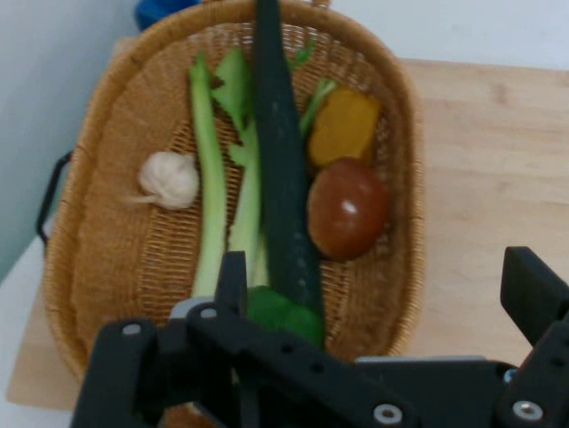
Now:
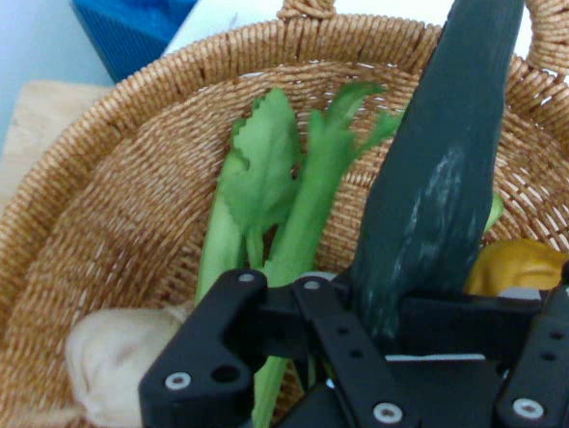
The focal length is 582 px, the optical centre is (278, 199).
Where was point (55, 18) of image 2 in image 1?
[125, 19]
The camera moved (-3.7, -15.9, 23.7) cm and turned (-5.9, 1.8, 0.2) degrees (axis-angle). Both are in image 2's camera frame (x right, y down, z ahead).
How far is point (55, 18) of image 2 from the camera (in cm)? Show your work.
Same point in image 1: (125, 19)
Lens distortion: small
Without the rotation = (125, 19) rotated by (5.9, -1.8, -0.2) degrees = (98, -50)
Disparity in y = -50 - 18 = -68 px
Pixels from centre = -50 - 199 = -249 px
Depth = (focal length * move down - pixels from centre * move ahead) / disparity = (582 * (-15.9) - (-249) * 23.7) / (-68) = (-9253.8 - (-5901.3)) / (-68) = -3352.5 / (-68) = 49.3 cm
